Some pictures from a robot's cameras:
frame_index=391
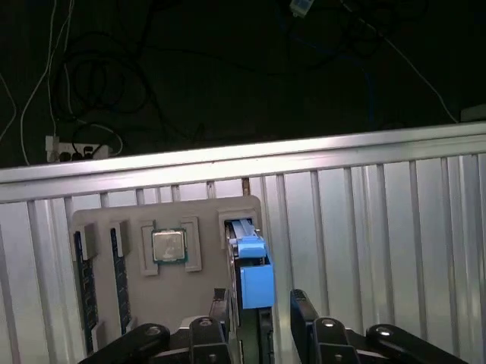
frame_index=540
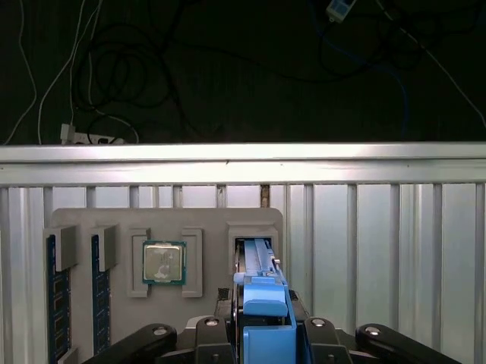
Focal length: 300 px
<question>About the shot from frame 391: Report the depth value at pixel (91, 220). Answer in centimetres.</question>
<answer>32.7 centimetres</answer>
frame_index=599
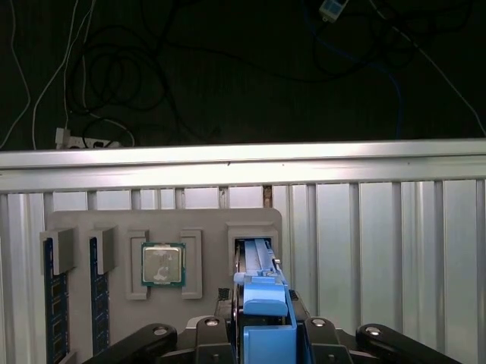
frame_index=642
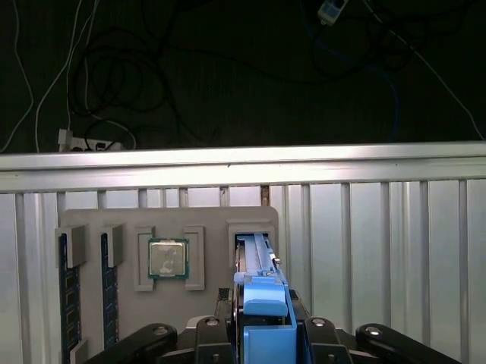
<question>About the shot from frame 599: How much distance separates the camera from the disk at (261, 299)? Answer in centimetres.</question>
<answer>12.2 centimetres</answer>
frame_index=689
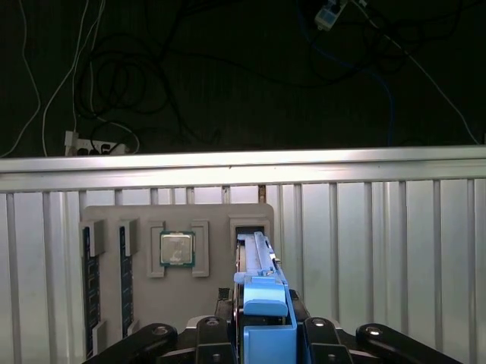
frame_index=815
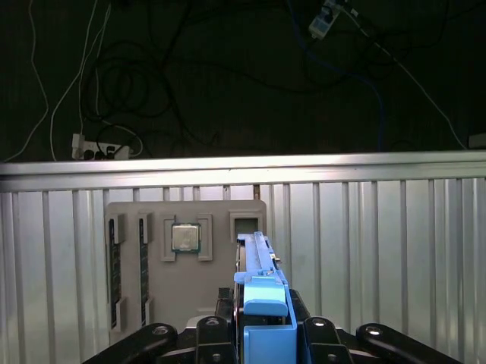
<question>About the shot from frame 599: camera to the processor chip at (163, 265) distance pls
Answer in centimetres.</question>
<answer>25.3 centimetres</answer>
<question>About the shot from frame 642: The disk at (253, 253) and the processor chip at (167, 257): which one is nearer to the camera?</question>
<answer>The disk</answer>
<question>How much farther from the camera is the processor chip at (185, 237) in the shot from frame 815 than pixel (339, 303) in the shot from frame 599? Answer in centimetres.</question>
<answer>10.0 centimetres</answer>
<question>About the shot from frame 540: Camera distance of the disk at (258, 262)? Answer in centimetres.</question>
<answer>17.8 centimetres</answer>
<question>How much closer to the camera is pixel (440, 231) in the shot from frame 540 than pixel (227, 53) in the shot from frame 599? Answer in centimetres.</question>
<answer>82.8 centimetres</answer>
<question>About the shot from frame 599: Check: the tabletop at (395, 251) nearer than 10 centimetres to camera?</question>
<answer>Nope</answer>
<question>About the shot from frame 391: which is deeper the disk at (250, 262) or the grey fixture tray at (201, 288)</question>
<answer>The grey fixture tray</answer>
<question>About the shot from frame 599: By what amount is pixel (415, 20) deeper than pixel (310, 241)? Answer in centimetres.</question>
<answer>84.0 centimetres</answer>
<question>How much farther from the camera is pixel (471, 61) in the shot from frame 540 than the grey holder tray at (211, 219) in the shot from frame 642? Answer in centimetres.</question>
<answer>81.6 centimetres</answer>
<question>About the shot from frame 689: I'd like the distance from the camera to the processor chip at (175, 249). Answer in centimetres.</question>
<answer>31.4 centimetres</answer>
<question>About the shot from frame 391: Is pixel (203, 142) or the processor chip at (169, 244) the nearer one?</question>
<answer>The processor chip at (169, 244)</answer>
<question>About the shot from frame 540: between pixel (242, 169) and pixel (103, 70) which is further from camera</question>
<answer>Pixel (103, 70)</answer>
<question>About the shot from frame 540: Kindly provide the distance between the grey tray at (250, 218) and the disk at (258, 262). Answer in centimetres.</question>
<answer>9.1 centimetres</answer>
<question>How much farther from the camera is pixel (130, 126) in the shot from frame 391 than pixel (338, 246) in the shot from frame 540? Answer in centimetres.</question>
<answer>86.6 centimetres</answer>
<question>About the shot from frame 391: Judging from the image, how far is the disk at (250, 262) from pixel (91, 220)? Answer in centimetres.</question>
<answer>22.0 centimetres</answer>
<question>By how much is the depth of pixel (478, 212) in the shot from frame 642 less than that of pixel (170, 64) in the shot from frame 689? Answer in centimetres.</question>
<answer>86.2 centimetres</answer>
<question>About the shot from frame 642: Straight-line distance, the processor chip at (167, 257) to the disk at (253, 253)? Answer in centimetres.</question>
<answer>10.9 centimetres</answer>
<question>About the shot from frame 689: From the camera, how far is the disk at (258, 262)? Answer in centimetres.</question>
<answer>18.2 centimetres</answer>
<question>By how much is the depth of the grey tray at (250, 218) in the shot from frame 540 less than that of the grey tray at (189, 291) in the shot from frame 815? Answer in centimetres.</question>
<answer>12.4 centimetres</answer>
